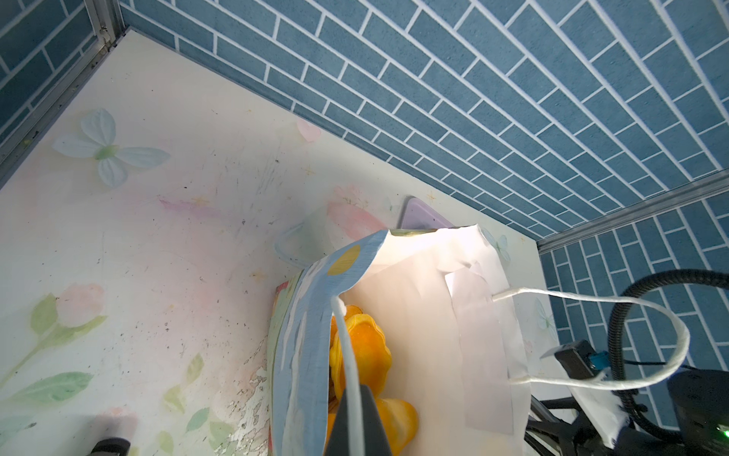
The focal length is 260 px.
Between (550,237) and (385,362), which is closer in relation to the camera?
(385,362)

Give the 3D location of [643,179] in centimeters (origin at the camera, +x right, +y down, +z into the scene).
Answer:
(69.8, -16.0, 61.9)

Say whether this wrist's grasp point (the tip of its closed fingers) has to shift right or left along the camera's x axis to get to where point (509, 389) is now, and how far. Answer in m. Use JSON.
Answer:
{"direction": "right", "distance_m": 0.111}

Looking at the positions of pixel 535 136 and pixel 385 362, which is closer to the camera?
pixel 385 362

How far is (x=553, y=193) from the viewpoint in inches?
27.11

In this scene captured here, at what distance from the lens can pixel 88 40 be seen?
0.409m

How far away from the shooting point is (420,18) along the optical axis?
388 millimetres

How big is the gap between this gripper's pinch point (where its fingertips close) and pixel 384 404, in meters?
0.174

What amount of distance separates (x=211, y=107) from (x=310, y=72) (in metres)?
0.187

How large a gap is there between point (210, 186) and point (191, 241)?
3.58 inches

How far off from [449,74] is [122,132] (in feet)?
1.740

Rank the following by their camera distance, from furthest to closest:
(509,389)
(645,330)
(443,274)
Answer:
(645,330), (443,274), (509,389)

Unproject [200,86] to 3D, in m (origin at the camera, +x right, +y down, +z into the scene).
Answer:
(-0.280, -0.275, 0.463)

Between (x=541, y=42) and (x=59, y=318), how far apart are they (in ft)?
2.393

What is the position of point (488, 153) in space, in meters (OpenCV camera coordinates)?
(0.311, -0.206, 0.593)

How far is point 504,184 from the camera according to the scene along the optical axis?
676 mm

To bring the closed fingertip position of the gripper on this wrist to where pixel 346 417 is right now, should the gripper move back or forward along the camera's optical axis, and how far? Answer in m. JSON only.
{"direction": "back", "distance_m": 0.018}

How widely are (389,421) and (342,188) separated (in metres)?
0.401

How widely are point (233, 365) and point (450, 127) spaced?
565 mm

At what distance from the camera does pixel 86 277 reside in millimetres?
302

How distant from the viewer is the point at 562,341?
0.783m

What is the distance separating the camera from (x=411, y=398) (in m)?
0.252

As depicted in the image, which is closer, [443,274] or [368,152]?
[443,274]

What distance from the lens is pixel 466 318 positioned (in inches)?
8.91

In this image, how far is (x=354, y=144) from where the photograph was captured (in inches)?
23.44

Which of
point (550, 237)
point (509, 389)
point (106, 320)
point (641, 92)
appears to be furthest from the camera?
point (550, 237)

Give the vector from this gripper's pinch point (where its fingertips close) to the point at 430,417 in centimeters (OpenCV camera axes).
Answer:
(6.8, 8.7, 13.2)
